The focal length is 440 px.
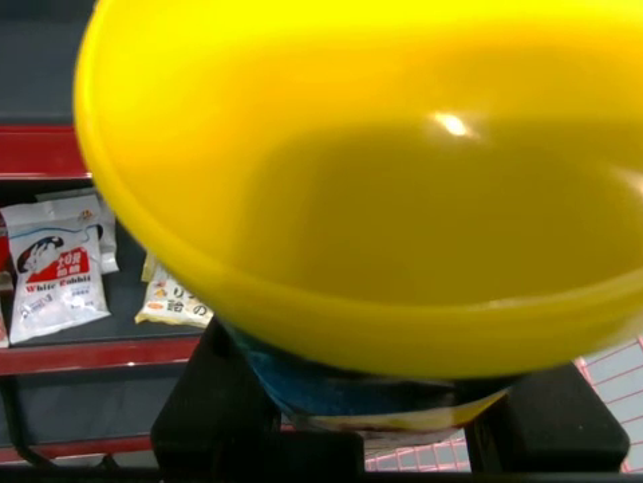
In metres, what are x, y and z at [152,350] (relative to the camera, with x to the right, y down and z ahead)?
(-0.259, 0.167, 0.669)

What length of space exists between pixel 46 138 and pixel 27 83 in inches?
2.27

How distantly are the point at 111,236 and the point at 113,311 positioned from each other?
129 mm

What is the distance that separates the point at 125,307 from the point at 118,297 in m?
0.023

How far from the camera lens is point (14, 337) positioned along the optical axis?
0.644 m

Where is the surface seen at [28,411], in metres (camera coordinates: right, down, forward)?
(-0.642, 0.372, 0.961)

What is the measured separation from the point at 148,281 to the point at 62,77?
16.19 inches

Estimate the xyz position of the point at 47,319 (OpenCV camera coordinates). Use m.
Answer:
(-0.407, 0.117, 0.651)

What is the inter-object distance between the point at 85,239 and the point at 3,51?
38.0 centimetres

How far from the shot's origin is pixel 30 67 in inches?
13.84

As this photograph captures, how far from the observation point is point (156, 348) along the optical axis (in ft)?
2.188

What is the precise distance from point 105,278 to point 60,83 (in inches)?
16.96

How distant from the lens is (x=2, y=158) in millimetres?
322

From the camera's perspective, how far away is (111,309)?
0.679m

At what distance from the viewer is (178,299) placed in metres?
0.671

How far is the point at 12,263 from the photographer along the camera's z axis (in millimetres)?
672

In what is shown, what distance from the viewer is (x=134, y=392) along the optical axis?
99.1 centimetres

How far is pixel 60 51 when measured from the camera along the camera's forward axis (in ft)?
1.211
